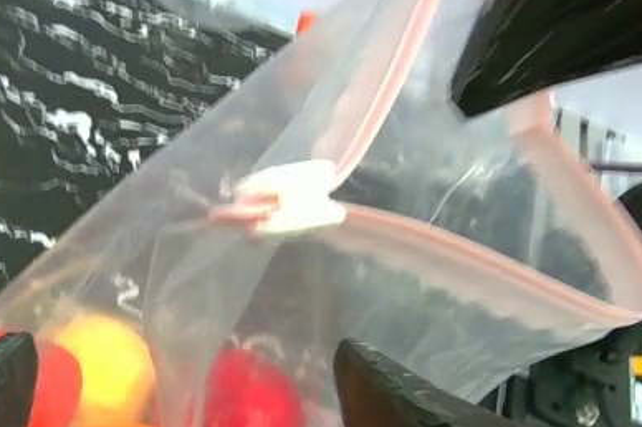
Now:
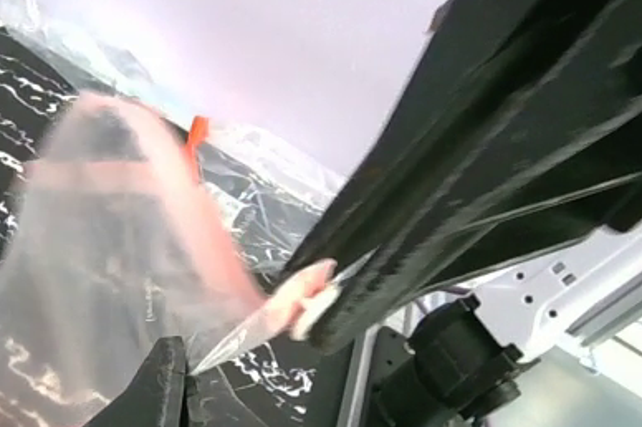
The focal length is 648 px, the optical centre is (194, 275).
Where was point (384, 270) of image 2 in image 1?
moved
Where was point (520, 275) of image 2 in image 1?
out of view
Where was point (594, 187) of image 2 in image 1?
out of view
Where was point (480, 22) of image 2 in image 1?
moved
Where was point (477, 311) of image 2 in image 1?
out of view
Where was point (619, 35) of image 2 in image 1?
out of view
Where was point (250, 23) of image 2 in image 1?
out of view
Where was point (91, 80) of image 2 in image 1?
out of view
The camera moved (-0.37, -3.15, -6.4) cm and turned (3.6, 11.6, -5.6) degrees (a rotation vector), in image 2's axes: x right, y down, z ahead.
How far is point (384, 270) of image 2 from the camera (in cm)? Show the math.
Match in image 1: it moved, so can't triangulate
Depth by eye ≈ 13.8 cm
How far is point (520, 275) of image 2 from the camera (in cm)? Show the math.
Match in image 1: out of view, so can't triangulate
Depth by eye ≈ 47.5 cm
